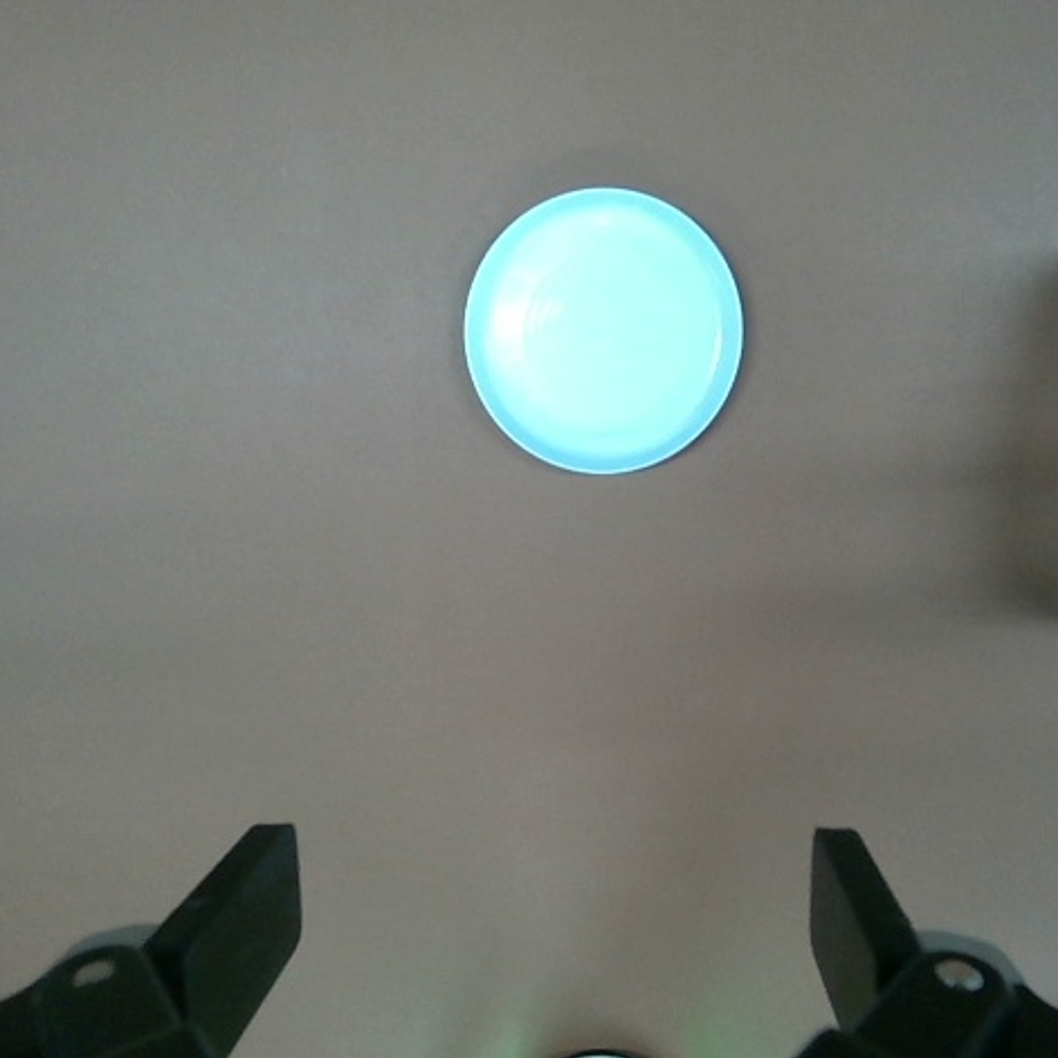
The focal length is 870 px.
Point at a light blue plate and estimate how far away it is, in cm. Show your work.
Pixel: (605, 304)
Opposite edges: (604, 189), (604, 472)
Apparent span = 472 - 189 = 283 px
Actual span ≈ 18.5 cm
Depth = focal length × actual span / apparent span = 870 × 18.5 / 283 = 56.9 cm
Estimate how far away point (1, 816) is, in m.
0.689
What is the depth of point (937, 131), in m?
0.560
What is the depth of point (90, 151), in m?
0.588
